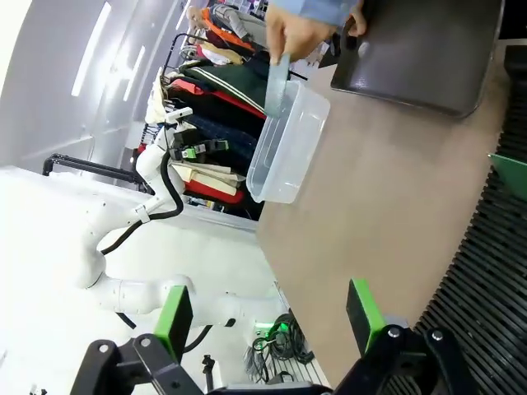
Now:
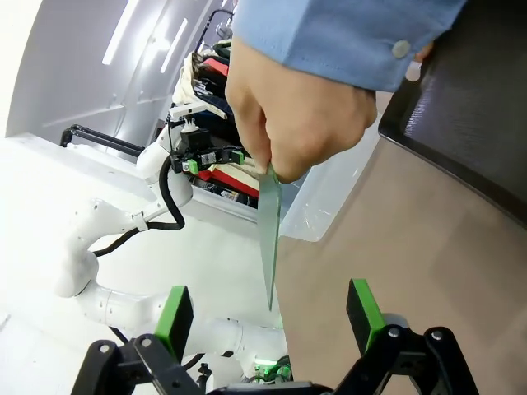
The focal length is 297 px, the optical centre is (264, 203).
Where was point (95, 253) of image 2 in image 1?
[102, 252]
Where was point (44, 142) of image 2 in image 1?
[27, 173]
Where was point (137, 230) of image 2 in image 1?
[140, 222]
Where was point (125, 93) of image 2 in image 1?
[93, 123]
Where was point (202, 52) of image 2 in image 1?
[168, 74]
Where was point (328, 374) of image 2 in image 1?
[318, 288]
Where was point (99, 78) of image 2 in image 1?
[69, 110]
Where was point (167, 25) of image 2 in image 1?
[127, 54]
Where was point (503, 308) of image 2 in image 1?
[419, 185]
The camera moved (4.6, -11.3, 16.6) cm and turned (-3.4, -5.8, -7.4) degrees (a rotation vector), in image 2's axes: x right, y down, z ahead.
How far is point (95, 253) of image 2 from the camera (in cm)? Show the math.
In image 1: (102, 252)
Lens distortion: too large to triangulate
Depth ≈ 81.1 cm
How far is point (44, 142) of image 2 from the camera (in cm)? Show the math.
In image 1: (27, 173)
Lens distortion: too large to triangulate
Depth ≈ 171.0 cm
